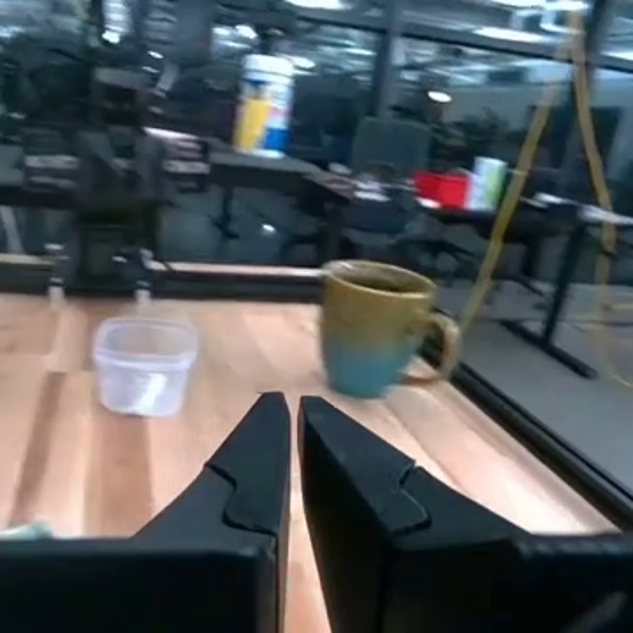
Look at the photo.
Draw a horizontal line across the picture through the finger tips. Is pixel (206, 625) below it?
Yes.
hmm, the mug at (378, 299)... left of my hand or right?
Right.
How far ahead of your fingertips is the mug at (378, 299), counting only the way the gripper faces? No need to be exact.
37 cm.
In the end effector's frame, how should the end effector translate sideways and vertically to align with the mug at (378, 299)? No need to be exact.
Right: 10 cm / down: 10 cm.
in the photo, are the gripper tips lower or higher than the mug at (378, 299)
Lower.
